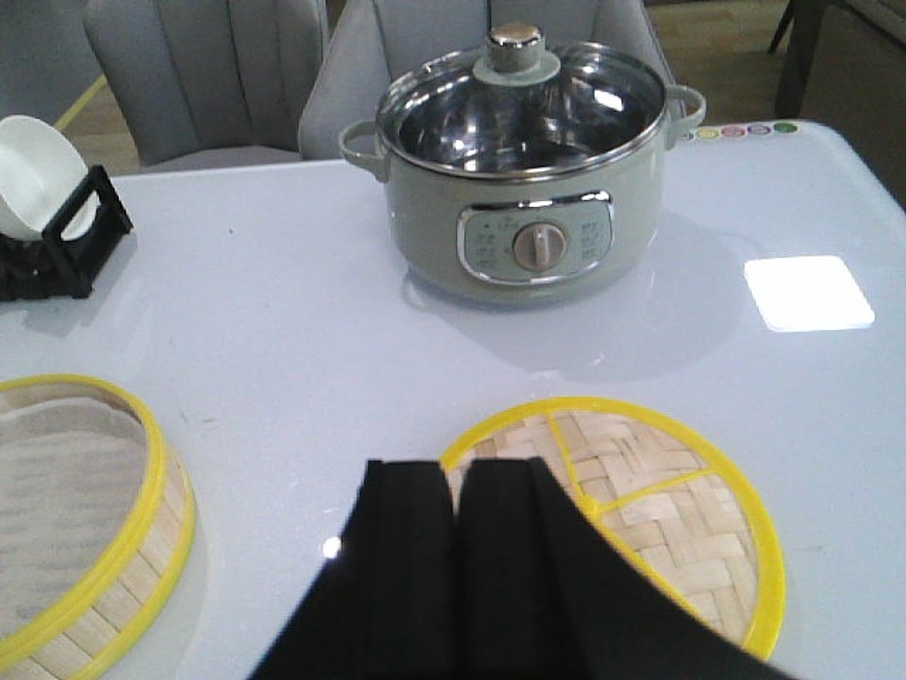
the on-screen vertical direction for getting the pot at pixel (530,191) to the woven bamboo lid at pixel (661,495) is down
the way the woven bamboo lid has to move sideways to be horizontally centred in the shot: left.
